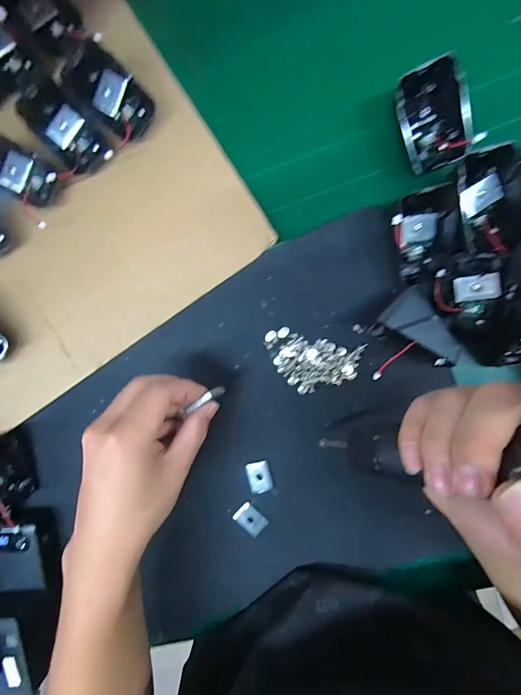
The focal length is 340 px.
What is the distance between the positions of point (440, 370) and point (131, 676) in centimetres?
32.8

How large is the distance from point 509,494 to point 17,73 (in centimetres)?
47.2

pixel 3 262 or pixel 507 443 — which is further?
pixel 3 262

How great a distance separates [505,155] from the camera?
23.7cm

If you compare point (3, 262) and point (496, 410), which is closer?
point (496, 410)

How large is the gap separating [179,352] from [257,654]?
0.779 ft

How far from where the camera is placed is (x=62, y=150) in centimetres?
29.7

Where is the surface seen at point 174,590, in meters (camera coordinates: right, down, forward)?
(-0.085, 0.242, 0.340)

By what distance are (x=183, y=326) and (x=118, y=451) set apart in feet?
0.410

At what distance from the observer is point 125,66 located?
10.84 inches

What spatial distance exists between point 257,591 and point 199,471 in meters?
0.130

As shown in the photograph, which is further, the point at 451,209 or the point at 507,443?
the point at 451,209

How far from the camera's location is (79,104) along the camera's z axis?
0.285 m

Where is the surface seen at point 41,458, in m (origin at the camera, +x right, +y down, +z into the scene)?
(-0.215, 0.109, 0.335)

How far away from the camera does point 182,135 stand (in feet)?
1.015

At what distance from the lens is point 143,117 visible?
0.295 meters

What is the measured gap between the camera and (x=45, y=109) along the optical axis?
0.937 ft

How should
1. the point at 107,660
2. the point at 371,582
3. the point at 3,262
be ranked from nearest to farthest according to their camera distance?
1. the point at 107,660
2. the point at 371,582
3. the point at 3,262

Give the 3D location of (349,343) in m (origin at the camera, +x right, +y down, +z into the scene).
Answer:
(0.076, -0.004, 0.290)

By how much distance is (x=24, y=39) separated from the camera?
0.301 meters

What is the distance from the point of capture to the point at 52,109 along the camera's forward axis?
0.288 metres

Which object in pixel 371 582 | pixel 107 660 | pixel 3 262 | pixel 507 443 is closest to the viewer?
pixel 507 443

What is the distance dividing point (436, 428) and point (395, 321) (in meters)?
0.104
